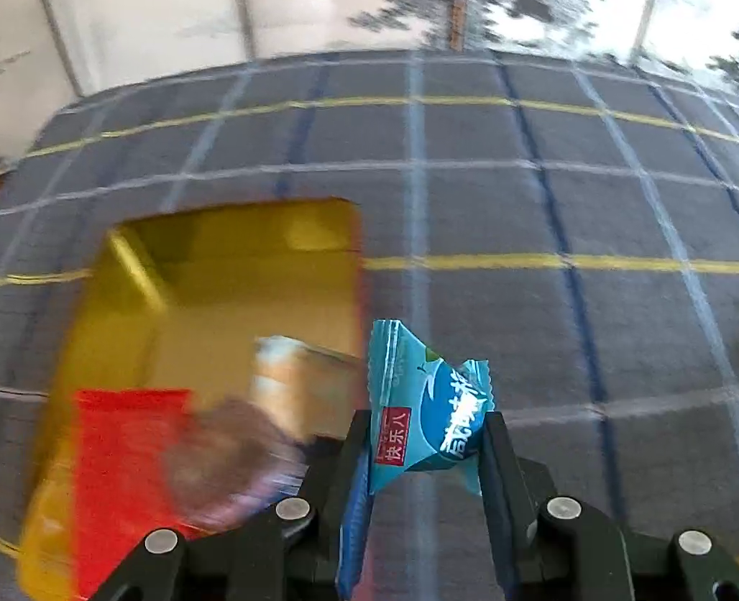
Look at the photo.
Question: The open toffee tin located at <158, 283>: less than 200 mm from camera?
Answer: nope

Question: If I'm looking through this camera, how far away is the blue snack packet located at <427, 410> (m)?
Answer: about 0.108 m

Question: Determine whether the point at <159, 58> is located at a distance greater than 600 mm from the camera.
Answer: yep

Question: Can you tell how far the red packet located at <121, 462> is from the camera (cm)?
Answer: about 16.0 cm

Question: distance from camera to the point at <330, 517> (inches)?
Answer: about 3.0 in

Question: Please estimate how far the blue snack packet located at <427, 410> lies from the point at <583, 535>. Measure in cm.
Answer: about 5.3 cm

